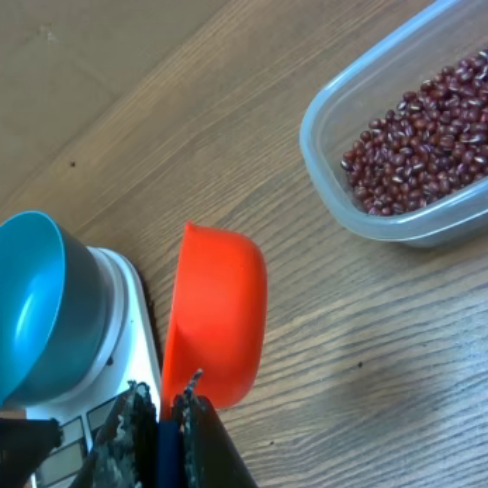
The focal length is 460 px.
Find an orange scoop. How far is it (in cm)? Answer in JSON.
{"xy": [218, 310], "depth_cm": 12.8}
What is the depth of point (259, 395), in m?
0.313
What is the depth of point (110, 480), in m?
0.060
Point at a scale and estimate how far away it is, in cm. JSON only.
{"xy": [124, 363], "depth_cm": 37.1}
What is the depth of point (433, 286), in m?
0.269
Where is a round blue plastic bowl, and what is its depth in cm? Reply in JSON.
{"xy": [31, 296], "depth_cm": 44.4}
